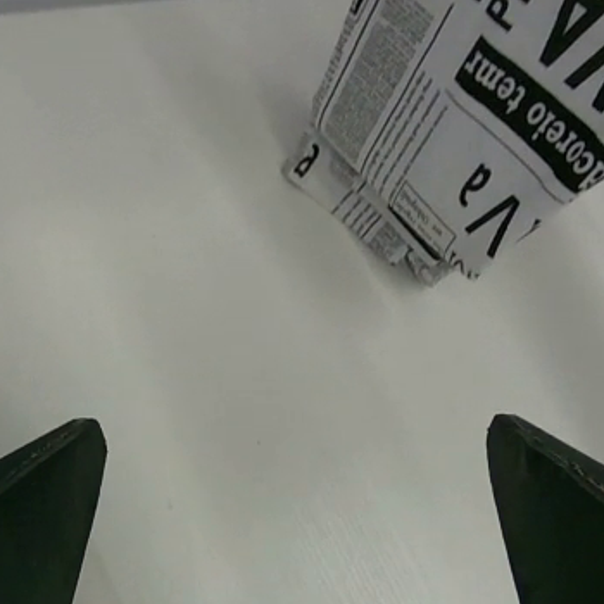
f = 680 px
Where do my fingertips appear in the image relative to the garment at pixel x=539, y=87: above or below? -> The fingertips appear below the garment at pixel x=539, y=87 in the image.
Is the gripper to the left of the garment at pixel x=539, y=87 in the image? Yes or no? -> Yes.
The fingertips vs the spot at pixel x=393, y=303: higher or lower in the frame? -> The fingertips are lower in the frame.
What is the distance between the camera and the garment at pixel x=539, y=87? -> The range from the camera to the garment at pixel x=539, y=87 is 39.1 cm.
